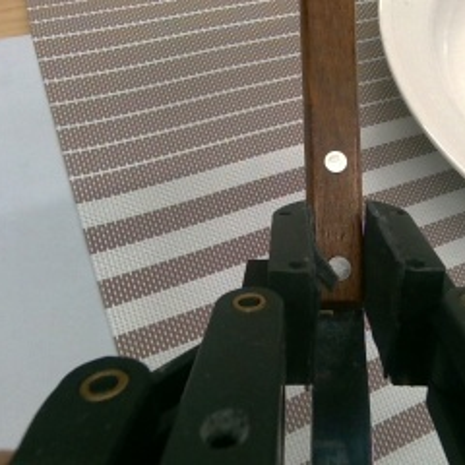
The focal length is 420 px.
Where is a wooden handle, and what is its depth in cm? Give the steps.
Pixel: (336, 95)
Opposite edges: (307, 155), (357, 153)
Size in pixels = √((357 − 307)² + (155 − 153)²) = 50 px
Actual size ≈ 1.2 cm
Depth = focal length × actual size / size in pixels = 420 × 1.2 / 50 = 10.1 cm
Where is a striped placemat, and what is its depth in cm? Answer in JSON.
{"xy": [173, 72], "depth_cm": 20.3}
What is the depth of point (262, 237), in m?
0.182
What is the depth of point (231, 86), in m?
0.206
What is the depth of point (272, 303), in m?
0.072
